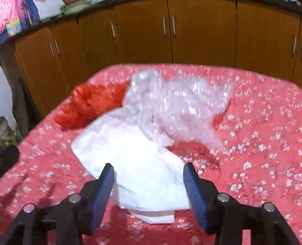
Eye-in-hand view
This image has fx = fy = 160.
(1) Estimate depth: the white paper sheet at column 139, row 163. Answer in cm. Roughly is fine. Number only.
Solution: 13
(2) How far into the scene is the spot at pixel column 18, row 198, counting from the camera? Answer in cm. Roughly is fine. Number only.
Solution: 15
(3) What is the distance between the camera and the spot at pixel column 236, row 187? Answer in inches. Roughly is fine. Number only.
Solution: 6
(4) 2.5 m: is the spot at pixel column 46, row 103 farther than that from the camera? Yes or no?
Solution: No.
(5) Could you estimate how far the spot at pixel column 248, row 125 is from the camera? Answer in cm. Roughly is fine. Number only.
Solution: 21
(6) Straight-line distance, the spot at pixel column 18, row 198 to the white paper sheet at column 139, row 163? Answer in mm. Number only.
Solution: 182
